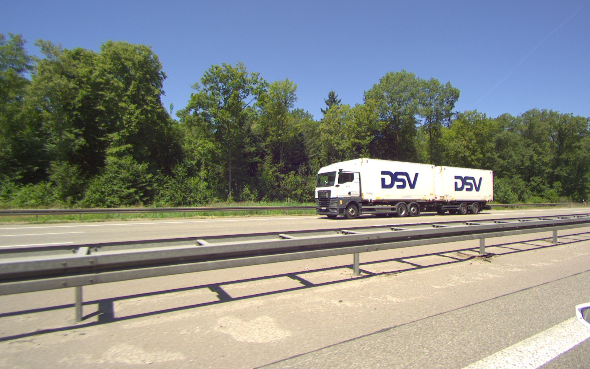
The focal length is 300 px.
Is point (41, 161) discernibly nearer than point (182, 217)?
No

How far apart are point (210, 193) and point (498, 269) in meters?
38.1

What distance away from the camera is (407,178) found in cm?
2301

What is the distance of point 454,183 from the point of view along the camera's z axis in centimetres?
2601

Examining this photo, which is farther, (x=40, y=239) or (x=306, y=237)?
(x=40, y=239)

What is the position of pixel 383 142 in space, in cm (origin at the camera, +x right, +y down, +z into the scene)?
(1858, -931, 6565)

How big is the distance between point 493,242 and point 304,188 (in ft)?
126

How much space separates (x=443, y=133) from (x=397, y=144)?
23073 millimetres

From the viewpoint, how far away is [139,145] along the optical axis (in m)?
35.9

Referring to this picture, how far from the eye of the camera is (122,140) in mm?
35133

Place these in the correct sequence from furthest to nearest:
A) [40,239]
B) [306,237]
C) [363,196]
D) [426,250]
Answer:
[363,196] > [40,239] > [426,250] > [306,237]

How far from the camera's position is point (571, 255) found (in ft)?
23.2

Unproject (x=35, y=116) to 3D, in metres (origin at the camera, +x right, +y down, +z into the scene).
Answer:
(-33.01, -8.51, 38.21)

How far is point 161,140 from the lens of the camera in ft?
145

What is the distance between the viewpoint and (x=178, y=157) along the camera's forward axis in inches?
1794

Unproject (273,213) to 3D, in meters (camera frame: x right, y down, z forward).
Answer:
(-1.84, 2.01, 23.80)

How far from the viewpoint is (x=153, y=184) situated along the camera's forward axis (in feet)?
116

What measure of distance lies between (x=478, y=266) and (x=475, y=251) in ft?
5.30

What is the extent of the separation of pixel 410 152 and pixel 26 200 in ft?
214

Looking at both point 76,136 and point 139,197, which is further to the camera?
point 76,136

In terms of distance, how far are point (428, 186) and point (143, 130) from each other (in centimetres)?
3311

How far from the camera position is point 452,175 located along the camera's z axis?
25902mm

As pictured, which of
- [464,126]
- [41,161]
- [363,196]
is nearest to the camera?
[363,196]
